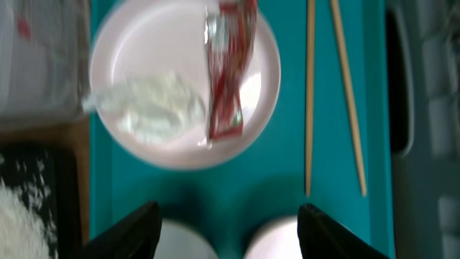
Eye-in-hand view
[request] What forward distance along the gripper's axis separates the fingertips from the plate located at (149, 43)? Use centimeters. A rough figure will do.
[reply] Roughly 19 cm ahead of the tips.
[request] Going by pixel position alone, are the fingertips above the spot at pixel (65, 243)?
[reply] Yes.
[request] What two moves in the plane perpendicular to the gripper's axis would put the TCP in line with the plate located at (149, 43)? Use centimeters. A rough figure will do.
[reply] The sideways and vertical offset from the gripper's axis to the plate located at (149, 43) is 8 cm left and 5 cm up.
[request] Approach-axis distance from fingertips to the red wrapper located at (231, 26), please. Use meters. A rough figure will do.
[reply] About 0.17 m, forward only.
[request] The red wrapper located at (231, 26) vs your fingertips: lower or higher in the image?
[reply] In the image, the red wrapper located at (231, 26) appears higher than the fingertips.
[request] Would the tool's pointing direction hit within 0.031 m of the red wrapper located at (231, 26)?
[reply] no
